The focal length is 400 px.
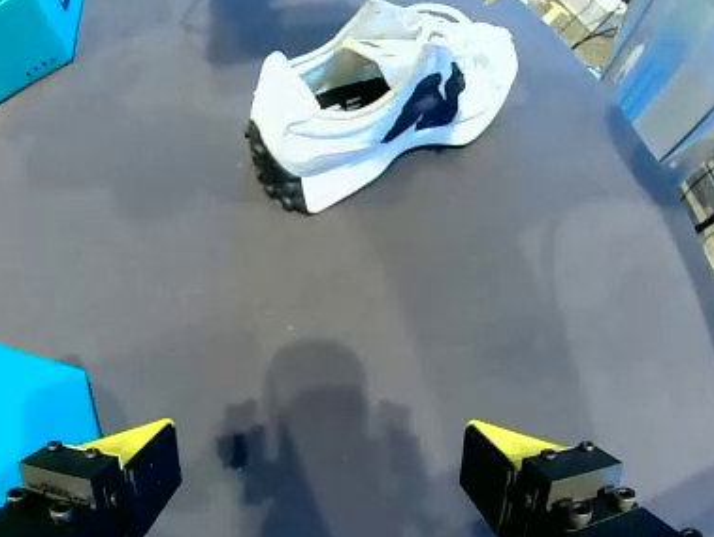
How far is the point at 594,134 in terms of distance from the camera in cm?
37.9

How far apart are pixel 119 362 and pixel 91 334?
3.7cm

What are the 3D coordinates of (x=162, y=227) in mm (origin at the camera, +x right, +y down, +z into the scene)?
(-159, -35, 300)

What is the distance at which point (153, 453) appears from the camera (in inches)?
3.37

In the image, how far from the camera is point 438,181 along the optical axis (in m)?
0.334

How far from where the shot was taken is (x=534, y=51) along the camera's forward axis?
42.1 cm

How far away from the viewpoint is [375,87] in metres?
0.317

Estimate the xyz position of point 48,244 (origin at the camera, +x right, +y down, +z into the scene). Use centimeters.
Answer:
(-28.3, -2.5, 28.6)

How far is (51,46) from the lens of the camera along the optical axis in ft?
1.092

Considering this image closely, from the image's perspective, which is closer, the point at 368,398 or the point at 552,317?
the point at 368,398

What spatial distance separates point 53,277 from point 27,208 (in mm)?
98

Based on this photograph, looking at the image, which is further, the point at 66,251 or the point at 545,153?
the point at 545,153

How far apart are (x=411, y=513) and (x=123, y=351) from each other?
0.803 feet

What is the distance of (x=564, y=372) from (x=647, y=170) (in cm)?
28.1

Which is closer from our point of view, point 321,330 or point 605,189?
point 321,330

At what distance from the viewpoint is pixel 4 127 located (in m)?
0.333

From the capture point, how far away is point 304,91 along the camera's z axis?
0.765 feet

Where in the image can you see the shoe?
[373,97]
